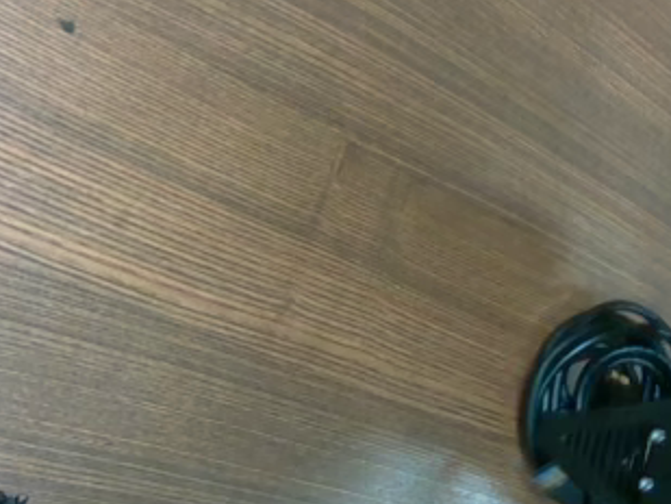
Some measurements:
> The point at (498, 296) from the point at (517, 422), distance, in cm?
6.6 cm
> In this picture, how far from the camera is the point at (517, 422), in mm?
356 mm
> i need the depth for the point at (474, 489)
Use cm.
34.1 cm
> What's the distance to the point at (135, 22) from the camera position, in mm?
281 mm
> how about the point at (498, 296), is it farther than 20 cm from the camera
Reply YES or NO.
YES
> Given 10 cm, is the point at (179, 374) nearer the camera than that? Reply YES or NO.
NO
